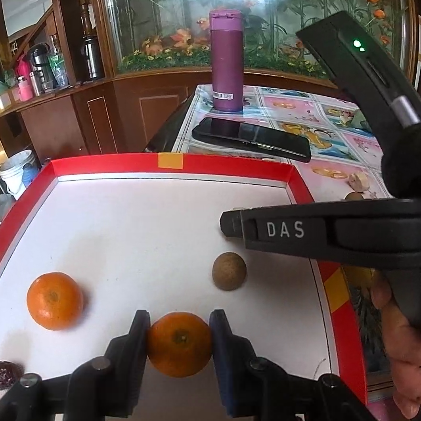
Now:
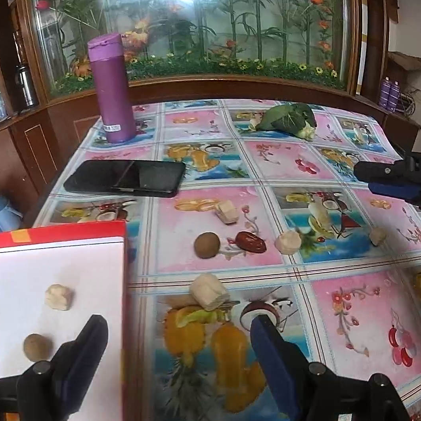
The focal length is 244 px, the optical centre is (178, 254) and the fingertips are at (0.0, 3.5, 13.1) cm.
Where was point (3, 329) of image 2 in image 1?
[155, 254]
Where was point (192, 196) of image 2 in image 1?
[323, 166]
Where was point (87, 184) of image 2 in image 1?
[220, 135]
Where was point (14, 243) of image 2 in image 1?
[158, 168]
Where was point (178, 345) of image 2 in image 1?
[356, 280]
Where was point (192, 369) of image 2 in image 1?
[370, 301]
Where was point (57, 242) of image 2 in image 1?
[216, 175]
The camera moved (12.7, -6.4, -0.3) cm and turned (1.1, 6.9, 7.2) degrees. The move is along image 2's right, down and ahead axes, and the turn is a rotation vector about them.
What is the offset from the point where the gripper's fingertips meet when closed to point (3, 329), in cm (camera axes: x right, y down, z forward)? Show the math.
In image 1: (155, 254)
Lens distortion: too large to triangulate
Depth by eye ≈ 17.7 cm
Right of the camera ≈ -16.3 cm
Down from the camera ≈ 7.0 cm
Offset = (right, down, depth) − fingertips = (-16.3, 7.0, 17.7) − (0.0, 3.5, 13.1) = (-16.3, 3.5, 4.6) cm
Between the fingers? no
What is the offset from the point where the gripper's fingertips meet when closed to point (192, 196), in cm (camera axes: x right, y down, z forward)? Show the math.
In image 1: (323, 166)
Lens distortion: too large to triangulate
Depth by eye ≈ 29.6 cm
Right of the camera = (x − centre x) × depth ÷ focal length = (192 − 178) × 29.6 ÷ 244 = 1.7 cm
Down from the camera = (y − centre y) × depth ÷ focal length = (196 − 254) × 29.6 ÷ 244 = -7.0 cm
Offset = (right, down, depth) − fingertips = (1.7, -7.0, 29.6) − (0.0, 3.5, 13.1) = (1.7, -10.5, 16.5) cm
Between the fingers? no
